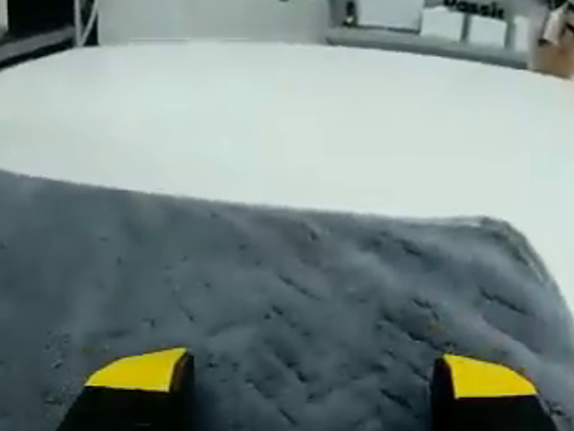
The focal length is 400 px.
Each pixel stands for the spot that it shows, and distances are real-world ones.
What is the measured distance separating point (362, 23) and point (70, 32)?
2.10m

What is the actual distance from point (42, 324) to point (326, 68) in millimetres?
591

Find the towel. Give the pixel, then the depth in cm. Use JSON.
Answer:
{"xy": [147, 294], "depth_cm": 16.6}

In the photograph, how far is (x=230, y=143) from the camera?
1.062 ft

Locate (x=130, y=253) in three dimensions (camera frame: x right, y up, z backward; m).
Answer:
(-0.079, -0.020, -0.190)

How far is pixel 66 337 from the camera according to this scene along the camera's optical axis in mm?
140

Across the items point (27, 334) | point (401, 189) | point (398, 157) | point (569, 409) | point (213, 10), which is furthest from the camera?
point (213, 10)

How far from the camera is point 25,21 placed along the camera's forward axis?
9.232 ft

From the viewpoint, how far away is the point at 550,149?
34.2 centimetres

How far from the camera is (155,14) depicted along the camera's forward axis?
252.0cm

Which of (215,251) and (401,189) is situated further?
(401,189)

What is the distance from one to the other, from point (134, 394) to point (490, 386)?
9.0 centimetres

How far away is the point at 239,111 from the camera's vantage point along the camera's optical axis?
40.6cm

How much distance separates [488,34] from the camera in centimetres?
192.9

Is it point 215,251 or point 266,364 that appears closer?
point 266,364

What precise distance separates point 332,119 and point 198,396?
1.042 feet

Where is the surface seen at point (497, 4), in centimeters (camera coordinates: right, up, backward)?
(140.8, 137.8, -211.0)

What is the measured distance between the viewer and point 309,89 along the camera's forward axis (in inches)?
19.53
